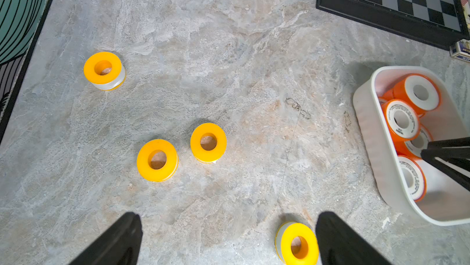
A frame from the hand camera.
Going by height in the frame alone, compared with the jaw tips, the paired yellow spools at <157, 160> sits higher.
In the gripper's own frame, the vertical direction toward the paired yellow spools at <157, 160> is down.
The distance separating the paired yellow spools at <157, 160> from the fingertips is 25.6 cm.
